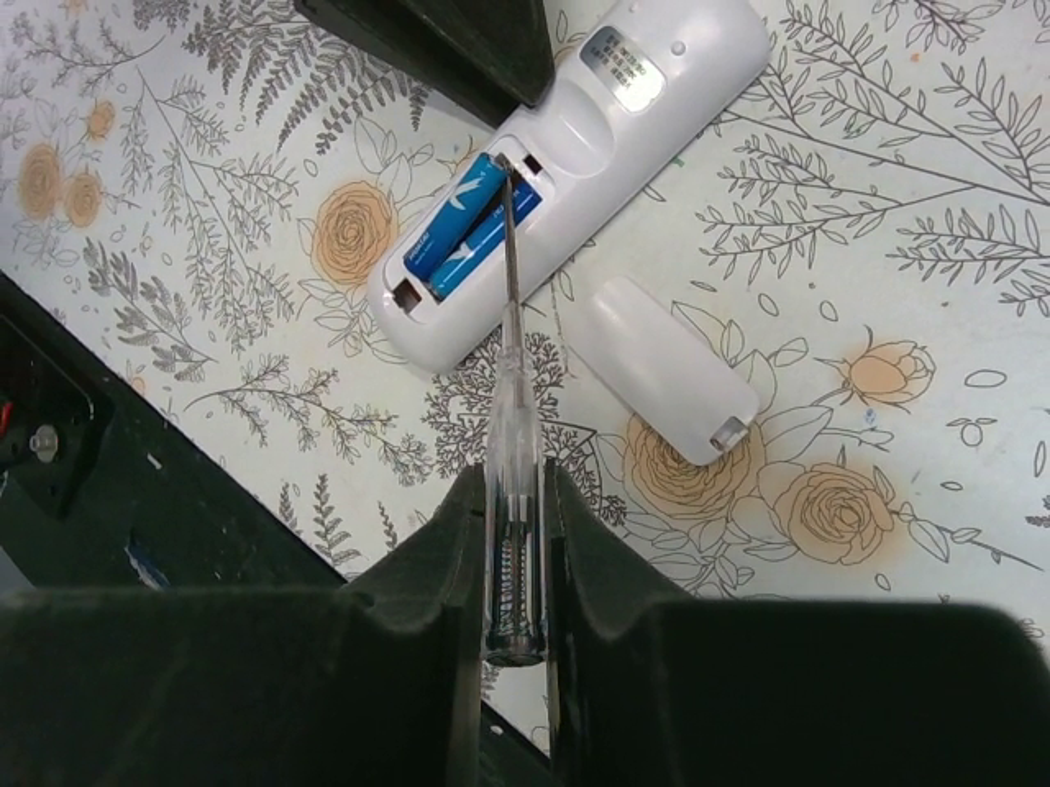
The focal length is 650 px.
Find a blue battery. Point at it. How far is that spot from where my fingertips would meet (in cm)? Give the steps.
Where the fingertips would meet: pixel (519, 483), depth ≈ 14.9 cm
Blue battery: pixel (483, 179), depth ≈ 18.8 cm
Ahead = object depth - fingertip depth = 18.8 - 14.9 = 3.9 cm
Right of the fingertips ≈ -1.1 cm
Down from the fingertips ≈ -8.4 cm
Total distance = sqrt(ahead^2 + right^2 + down^2) = sqrt(3.9^2 + (-1.1)^2 + (-8.4)^2) = 9.3 cm
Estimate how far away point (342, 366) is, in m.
0.243
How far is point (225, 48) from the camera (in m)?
0.273
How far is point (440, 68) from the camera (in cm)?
19.7
